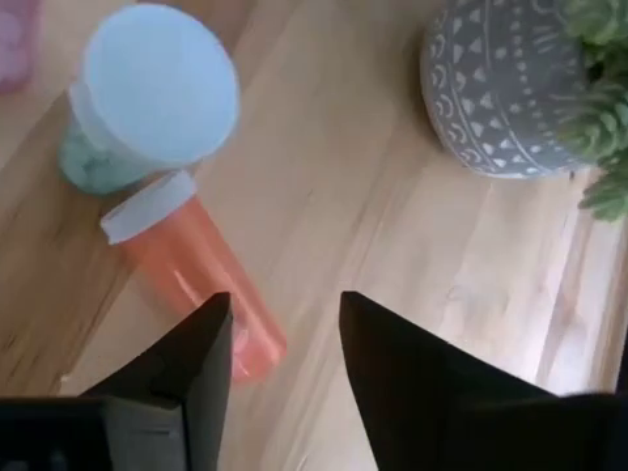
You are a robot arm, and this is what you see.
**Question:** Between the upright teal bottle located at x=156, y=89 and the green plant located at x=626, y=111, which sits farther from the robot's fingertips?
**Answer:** green plant

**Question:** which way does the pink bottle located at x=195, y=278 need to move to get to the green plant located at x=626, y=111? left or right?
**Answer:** right

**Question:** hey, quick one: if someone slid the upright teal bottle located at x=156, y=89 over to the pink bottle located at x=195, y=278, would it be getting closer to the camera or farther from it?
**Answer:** farther

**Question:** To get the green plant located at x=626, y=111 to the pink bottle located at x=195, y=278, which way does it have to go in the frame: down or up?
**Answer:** down

